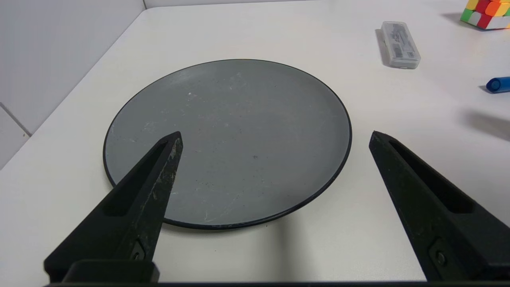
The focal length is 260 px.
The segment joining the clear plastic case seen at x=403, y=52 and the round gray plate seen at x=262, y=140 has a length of 24.7 cm.
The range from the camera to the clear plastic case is 34.3 cm.
